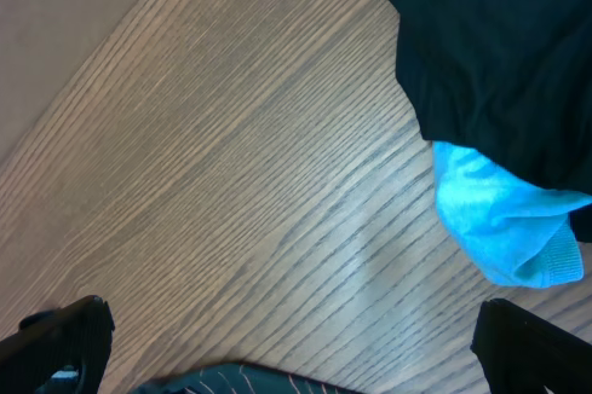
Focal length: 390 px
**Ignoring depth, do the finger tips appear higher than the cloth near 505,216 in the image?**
no

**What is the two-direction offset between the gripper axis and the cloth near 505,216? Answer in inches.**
4.5 inches right, then 1.4 inches down

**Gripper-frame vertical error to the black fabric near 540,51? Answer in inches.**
1.8 inches up

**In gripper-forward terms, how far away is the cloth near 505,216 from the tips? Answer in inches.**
approximately 4.4 inches

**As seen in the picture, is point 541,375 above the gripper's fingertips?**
no

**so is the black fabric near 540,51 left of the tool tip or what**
no

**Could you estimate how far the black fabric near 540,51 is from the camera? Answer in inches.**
approximately 7.7 inches

